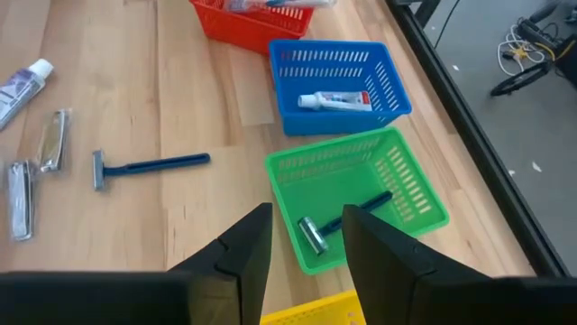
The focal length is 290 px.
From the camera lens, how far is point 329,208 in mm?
317

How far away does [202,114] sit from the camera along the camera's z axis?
0.351m

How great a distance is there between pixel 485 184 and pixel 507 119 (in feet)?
5.376

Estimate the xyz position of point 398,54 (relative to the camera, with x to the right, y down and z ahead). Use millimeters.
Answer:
(179, -174, 459)

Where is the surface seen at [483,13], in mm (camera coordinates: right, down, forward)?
(1449, -1100, 2110)

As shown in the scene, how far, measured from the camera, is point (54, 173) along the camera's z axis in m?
0.291

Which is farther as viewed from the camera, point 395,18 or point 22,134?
point 395,18

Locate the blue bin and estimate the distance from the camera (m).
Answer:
(347, 76), 0.407 m

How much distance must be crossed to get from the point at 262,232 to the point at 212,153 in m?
0.261

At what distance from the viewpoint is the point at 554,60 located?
6.034 feet

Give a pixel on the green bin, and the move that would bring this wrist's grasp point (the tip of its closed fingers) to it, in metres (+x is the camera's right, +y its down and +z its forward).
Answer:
(332, 188), offset (0.042, 0.008, 0.220)

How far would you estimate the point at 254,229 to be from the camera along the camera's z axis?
0.266 feet

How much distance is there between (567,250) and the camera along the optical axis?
1.308 metres

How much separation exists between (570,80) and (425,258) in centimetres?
258.7

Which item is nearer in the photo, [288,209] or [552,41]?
[288,209]

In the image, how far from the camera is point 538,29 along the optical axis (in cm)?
198.1

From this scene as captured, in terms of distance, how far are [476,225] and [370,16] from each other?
0.365 meters

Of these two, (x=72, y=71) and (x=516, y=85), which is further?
(x=516, y=85)

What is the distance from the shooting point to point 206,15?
37.2 cm
